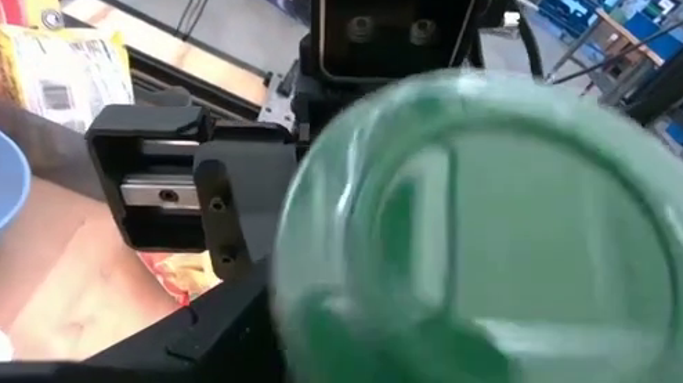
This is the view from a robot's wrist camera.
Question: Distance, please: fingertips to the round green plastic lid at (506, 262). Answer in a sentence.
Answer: The round green plastic lid at (506, 262) is located 4.3 centimeters from the end effector's fingertips.

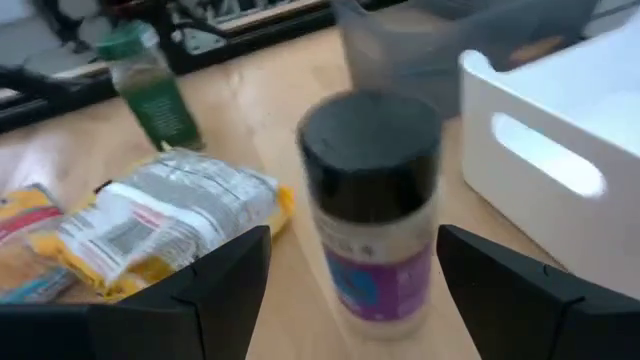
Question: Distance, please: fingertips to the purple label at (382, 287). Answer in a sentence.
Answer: The purple label at (382, 287) is located 2.7 centimeters from the end effector's fingertips.

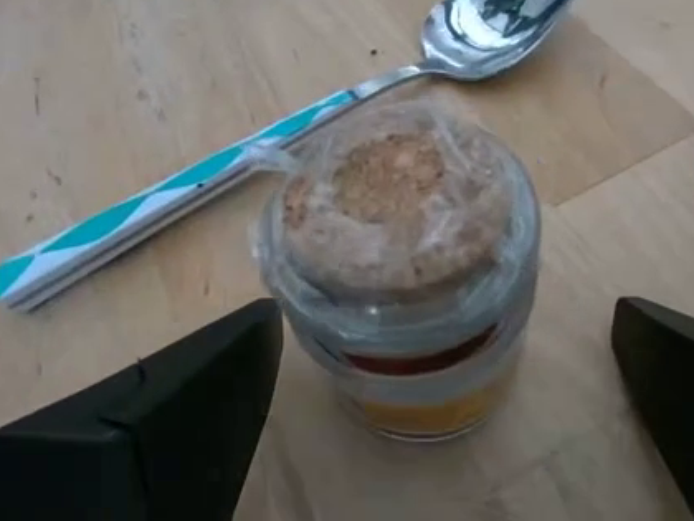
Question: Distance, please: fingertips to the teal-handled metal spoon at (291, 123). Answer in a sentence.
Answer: The teal-handled metal spoon at (291, 123) is located 7.0 centimeters from the end effector's fingertips.

